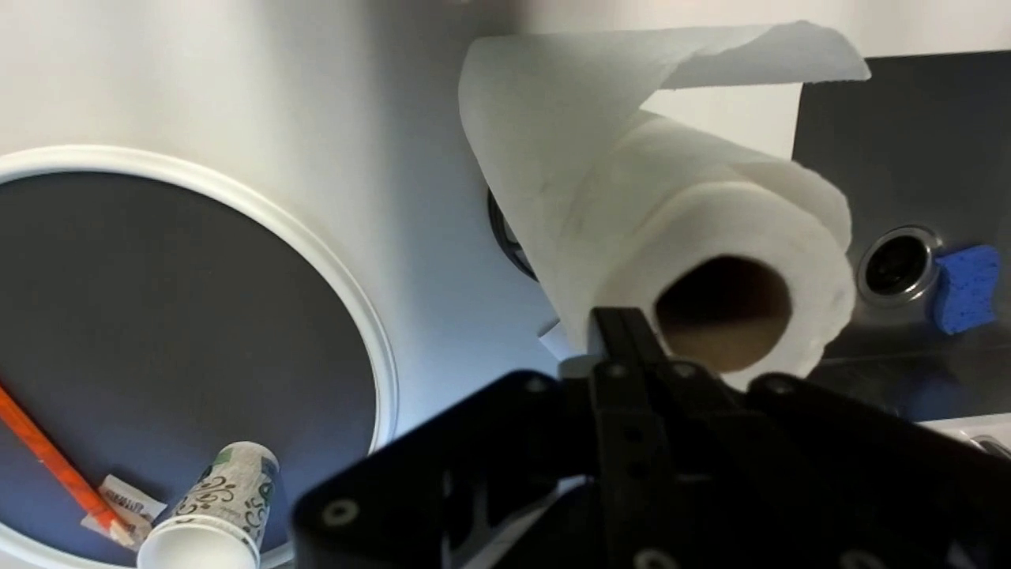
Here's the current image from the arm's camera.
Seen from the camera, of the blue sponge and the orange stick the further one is the blue sponge.
